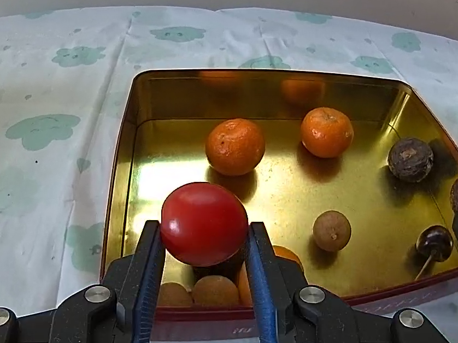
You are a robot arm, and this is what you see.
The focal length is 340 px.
Is the red tomato at (202, 218) thinner than 2 inches across?
=> yes
So to get the red tomato at (202, 218) to the gold tray at (172, 110), are we moving it closer to the camera or farther from the camera?
=> farther
Could you check if the red tomato at (202, 218) is to the left or right of the orange at (327, 129) in this image?
=> left
What is the depth of the red tomato at (202, 218) relative to the dark wrinkled fruit at (412, 156), as seen from the camera: farther or closer?
=> closer
Relative to the dark wrinkled fruit at (412, 156), is the orange at (327, 129) on the left or the right in the image?
=> left
What vertical direction in the picture is the red tomato at (202, 218) from the orange at (327, 129), up or down?
=> down
The dark wrinkled fruit at (412, 156) is fixed in place; which horizontal direction should the gold tray at (172, 110) be shifted to reach it?
=> right
The orange at (327, 129) stays put; to reach it, must the red tomato at (202, 218) move farther from the camera or closer to it?
=> farther
